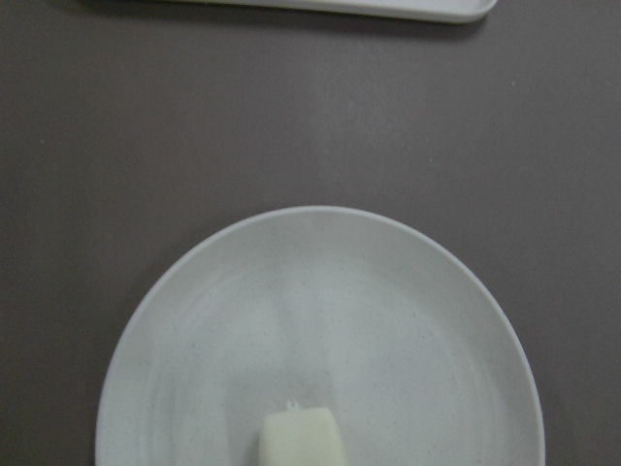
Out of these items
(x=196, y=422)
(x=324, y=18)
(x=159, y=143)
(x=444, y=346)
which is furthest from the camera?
(x=324, y=18)

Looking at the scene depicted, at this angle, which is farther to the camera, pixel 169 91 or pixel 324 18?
pixel 324 18

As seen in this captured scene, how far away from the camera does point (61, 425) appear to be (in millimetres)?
208

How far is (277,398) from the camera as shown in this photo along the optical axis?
221mm

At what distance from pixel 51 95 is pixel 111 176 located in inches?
2.52

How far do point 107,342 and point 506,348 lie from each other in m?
0.196

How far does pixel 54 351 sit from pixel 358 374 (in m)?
0.149

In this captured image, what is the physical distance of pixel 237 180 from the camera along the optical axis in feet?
0.850

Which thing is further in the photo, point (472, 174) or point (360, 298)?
point (472, 174)

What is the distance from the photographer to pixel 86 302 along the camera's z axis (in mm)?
227

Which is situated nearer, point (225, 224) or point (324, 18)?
point (225, 224)

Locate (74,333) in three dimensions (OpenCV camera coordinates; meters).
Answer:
(-0.116, 0.048, 0.222)

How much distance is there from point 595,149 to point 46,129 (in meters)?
0.341

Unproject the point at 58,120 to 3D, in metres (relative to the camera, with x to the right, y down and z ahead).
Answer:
(-0.144, -0.066, 0.257)

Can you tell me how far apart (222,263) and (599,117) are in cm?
27.2

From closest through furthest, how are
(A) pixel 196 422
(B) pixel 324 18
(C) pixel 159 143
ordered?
(A) pixel 196 422 → (C) pixel 159 143 → (B) pixel 324 18

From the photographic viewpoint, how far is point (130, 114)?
0.868 feet

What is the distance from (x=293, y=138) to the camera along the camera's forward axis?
27.3 cm

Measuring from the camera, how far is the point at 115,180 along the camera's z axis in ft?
0.820

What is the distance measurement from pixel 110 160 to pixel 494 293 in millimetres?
229

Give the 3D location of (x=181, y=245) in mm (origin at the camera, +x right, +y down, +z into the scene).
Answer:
(-69, 5, 243)

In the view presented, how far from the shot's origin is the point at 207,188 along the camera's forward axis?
10.05 inches

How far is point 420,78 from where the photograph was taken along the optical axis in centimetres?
29.9
